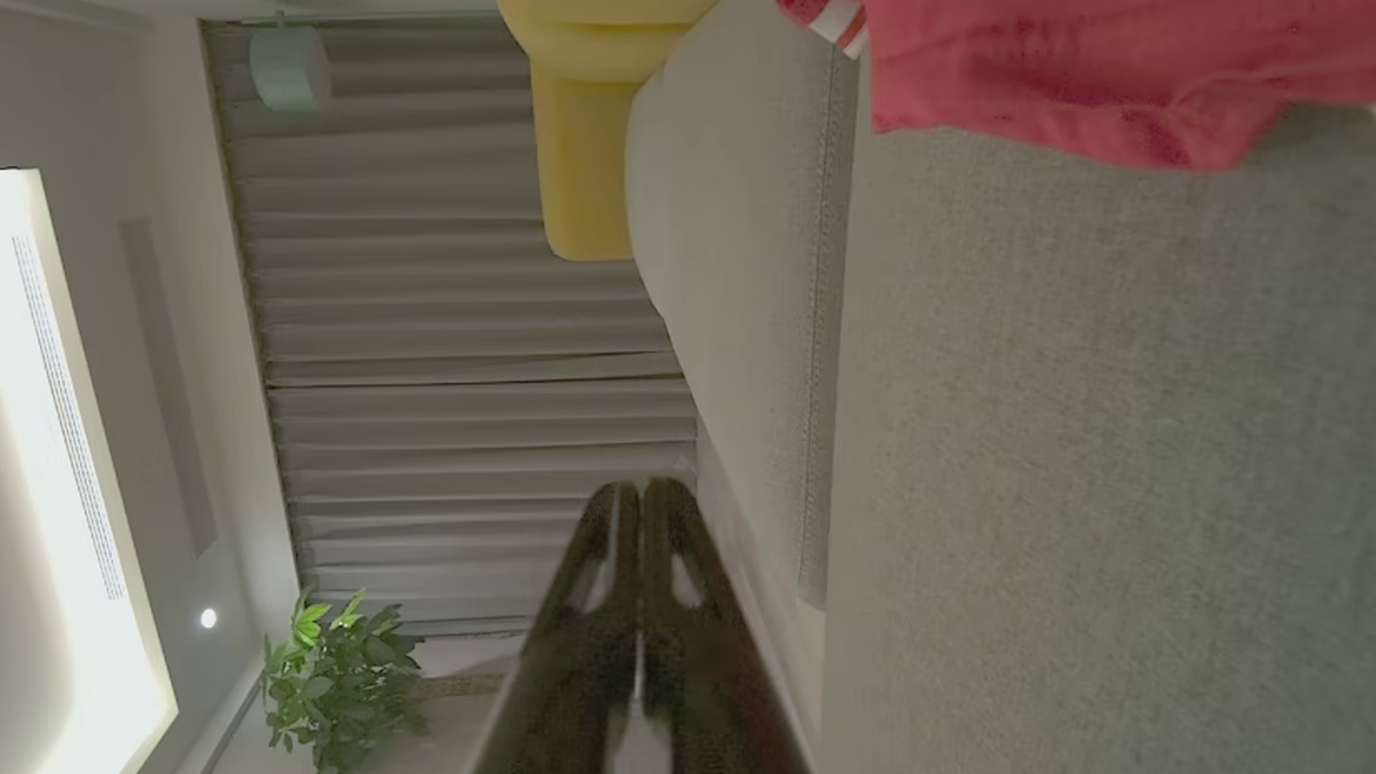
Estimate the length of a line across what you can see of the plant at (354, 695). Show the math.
Actual size ≈ 56.9 cm
Edge pixels: (267, 706), (412, 688)
Size in the image = √((412 - 267)² + (706 - 688)²) = 146 px
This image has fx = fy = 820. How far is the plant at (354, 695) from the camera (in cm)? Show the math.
Depth = focal length × actual size / size in the image = 820 × 56.9 / 146 = 319.6 cm
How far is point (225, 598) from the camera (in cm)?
368.2
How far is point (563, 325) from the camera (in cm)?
362.2
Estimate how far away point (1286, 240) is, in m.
0.132
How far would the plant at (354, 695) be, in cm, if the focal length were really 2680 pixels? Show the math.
Depth = focal length × actual size / size in the image = 2680 × 56.9 / 146 = 1044.5 cm
